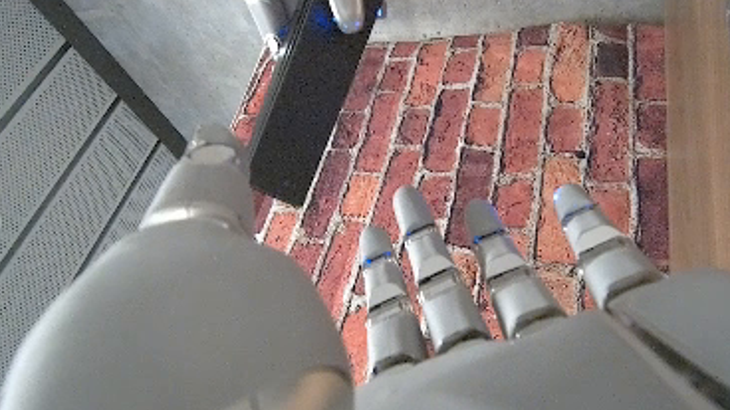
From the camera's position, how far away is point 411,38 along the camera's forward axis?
3.431 feet

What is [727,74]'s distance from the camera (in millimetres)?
438

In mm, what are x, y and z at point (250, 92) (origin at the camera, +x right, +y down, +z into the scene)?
(-273, -247, 1098)

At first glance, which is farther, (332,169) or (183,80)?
(183,80)

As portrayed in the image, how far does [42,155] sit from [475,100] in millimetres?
1216

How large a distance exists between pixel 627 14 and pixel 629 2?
0.02 m

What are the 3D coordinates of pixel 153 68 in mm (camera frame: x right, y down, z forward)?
(-666, -393, 1459)

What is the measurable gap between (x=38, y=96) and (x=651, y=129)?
1508mm

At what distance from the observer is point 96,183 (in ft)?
4.70

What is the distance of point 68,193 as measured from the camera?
136.4 cm

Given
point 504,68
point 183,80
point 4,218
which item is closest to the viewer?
point 504,68

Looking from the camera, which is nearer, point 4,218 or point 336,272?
point 336,272

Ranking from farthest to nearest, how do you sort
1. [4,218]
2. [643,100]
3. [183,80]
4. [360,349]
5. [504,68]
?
[183,80] > [4,218] > [504,68] > [643,100] > [360,349]

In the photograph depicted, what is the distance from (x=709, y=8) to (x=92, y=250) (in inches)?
62.61

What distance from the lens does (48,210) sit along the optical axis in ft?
4.31

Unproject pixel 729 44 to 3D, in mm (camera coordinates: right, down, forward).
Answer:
(367, -147, 443)

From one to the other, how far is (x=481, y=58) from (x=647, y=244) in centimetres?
46.9

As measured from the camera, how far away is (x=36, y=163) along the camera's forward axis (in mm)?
1293

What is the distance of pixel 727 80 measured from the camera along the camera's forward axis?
43.6cm

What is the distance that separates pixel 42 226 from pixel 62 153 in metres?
0.20

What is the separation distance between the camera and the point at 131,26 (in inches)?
52.74

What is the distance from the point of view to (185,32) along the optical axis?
4.224 ft

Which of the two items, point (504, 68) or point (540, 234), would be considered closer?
point (540, 234)
